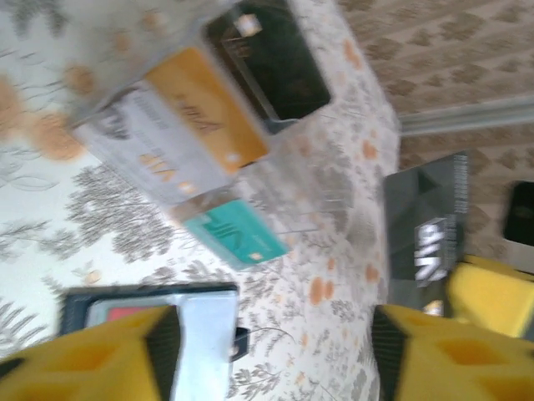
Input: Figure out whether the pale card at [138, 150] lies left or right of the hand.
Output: Left.
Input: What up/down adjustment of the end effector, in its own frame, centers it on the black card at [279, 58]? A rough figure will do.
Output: Up by 0.06 meters.
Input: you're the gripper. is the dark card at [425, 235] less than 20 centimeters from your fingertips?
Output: Yes.
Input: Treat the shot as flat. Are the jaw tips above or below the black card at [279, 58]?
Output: Below.
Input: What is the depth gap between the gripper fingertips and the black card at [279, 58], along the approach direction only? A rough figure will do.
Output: Approx. 0.16 meters.
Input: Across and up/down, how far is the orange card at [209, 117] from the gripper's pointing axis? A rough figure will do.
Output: Left by 0.04 meters / up by 0.03 meters.
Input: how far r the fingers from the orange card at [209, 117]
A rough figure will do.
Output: Approx. 0.15 meters.
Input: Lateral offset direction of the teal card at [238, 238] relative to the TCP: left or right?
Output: Left.
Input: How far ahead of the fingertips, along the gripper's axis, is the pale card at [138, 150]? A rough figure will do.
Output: Approx. 0.14 meters.
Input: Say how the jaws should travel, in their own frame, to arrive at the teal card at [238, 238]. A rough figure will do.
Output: Left by 0.03 meters / down by 0.08 meters / forward by 0.17 meters.
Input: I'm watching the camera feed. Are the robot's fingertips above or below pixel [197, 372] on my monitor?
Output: Above.
